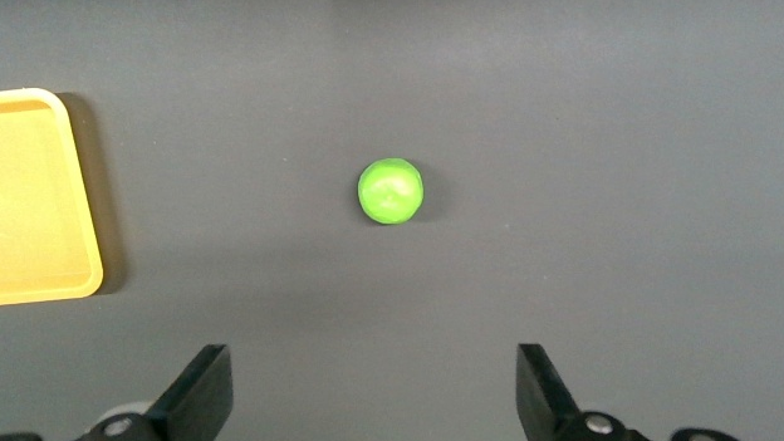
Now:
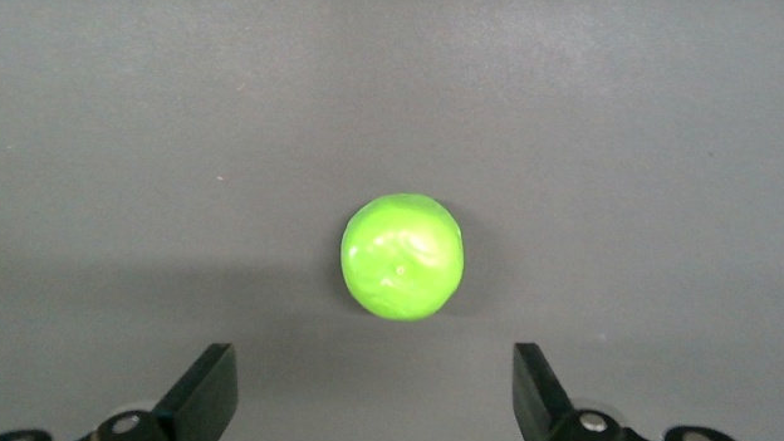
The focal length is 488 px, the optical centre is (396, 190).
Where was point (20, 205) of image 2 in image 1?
[174, 185]
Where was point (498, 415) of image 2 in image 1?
[453, 274]
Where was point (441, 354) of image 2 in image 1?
[418, 244]
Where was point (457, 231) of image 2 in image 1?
[418, 176]
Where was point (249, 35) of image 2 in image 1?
[292, 77]
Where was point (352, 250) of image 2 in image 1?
[363, 191]
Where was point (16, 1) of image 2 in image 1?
[159, 70]
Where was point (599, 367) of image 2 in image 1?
[507, 243]
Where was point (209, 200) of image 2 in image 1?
[280, 172]
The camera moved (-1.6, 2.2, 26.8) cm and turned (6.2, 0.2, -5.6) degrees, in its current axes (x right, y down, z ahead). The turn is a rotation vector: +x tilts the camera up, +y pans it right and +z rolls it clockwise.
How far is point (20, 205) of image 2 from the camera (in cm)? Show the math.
In image 1: (174, 185)
Lens distortion: small
Corrected for the turn = (174, 185) rotated by (-6.2, -0.2, 5.6) degrees = (170, 216)
Shift in x = 170 - 20 = 150 px
Pixels from centre = 170 - 396 = -226 px
Depth = (focal length * move right - pixels from centre * move ahead) / shift = (488 * (-1.6) - (-226) * 26.8) / 150 = (-780.8 - (-6056.8)) / 150 = 5276 / 150 = 35.2 cm
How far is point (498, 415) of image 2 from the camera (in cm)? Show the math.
In image 1: (453, 274)
Lens distortion: small
Corrected for the turn = (453, 274) rotated by (-6.2, -0.2, 5.6) degrees = (441, 335)
Shift in y = 335 - 415 = -80 px
Pixels from centre = 335 - 190 = 145 px
Depth = (focal length * move down - pixels from centre * move ahead) / shift = (488 * 2.2 - 145 * 26.8) / (-80) = (1073.6 - 3886) / (-80) = -2812.4 / (-80) = 35.2 cm
